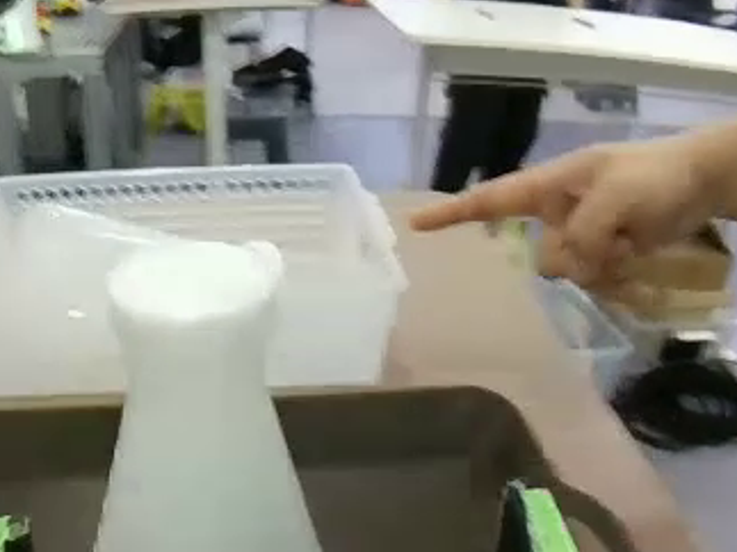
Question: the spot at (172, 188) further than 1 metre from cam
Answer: No.

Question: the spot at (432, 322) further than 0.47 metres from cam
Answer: Yes.

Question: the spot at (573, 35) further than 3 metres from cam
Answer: No.

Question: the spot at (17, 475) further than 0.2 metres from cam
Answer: Yes.

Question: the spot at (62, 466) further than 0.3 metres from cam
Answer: Yes.

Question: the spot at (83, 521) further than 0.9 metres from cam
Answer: No.

